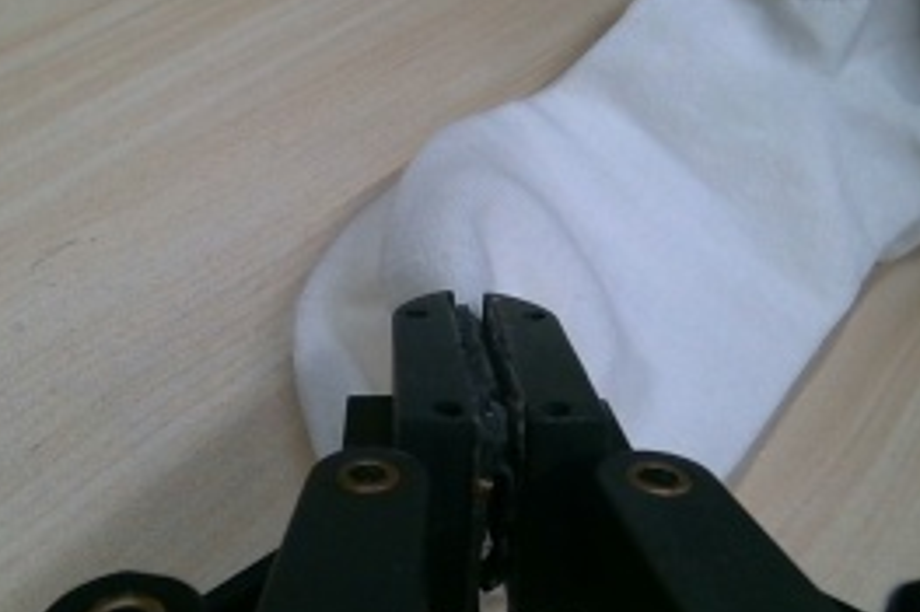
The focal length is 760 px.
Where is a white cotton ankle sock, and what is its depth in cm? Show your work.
Pixel: (680, 197)
Edges: (561, 80), (821, 340)
Size in pixels = √((821 − 561)² + (340 − 80)²) = 368 px
Real size ≈ 8.1 cm
Depth = focal length × real size / size in pixels = 760 × 8.1 / 368 = 16.7 cm
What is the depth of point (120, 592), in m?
0.06
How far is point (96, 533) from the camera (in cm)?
11.5
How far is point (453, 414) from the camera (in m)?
0.08
